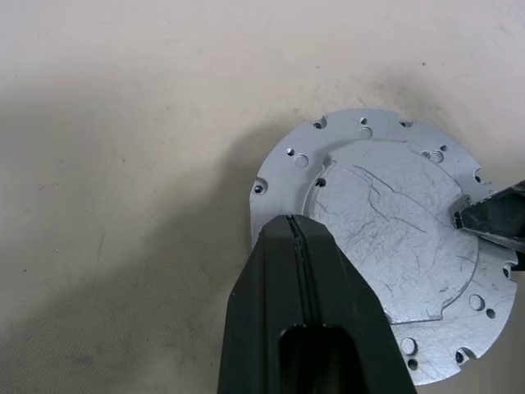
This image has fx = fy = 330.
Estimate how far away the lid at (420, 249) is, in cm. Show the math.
Real size ≈ 9.6 cm
Edges: (285, 136), (506, 322)
Apparent size = √((506 - 285)² + (322 - 136)²) = 289 px
Distance = focal length · real size / apparent size = 330 · 9.6 / 289 = 11.0 cm
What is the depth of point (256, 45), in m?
0.166
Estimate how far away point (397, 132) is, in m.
0.126
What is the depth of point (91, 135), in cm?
12.2
